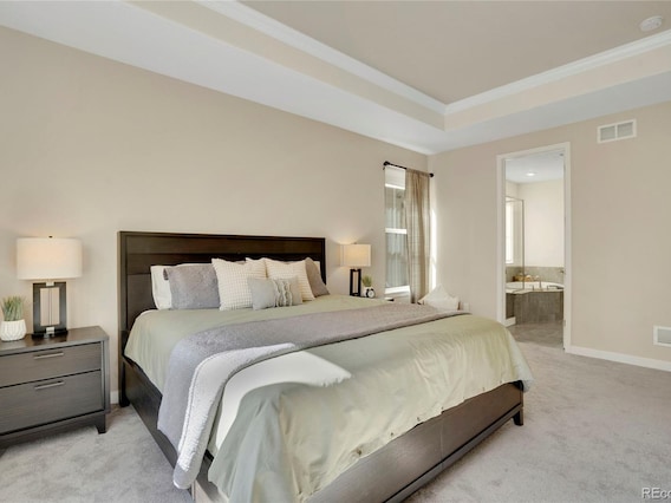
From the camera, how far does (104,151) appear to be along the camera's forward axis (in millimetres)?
2908

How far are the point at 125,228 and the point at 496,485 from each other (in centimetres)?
306

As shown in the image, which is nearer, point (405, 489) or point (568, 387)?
point (405, 489)

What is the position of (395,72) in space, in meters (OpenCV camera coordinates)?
(0.60, -1.79, 3.70)

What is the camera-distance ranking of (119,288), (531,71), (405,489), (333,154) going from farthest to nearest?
(333,154)
(531,71)
(119,288)
(405,489)

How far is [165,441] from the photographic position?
6.35 feet

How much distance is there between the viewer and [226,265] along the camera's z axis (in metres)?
3.01

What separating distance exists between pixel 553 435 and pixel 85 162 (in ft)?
12.4

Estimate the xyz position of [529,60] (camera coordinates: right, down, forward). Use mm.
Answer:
(1828, -1794, 3474)

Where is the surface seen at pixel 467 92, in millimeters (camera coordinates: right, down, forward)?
(1482, -1787, 4165)

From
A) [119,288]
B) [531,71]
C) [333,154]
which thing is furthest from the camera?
[333,154]

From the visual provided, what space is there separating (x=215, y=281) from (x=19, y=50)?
2.07m

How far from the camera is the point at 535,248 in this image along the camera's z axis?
7.63 metres

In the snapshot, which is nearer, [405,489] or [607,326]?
[405,489]

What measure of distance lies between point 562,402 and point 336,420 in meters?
2.34

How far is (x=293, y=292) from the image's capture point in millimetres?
3020

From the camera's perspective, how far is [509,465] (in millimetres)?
2004

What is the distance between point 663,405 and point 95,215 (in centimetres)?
455

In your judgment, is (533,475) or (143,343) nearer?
(533,475)

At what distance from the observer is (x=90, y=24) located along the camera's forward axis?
8.13ft

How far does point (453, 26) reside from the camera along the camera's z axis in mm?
2951

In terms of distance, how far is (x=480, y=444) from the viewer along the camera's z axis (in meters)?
2.23

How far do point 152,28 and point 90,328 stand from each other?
213cm
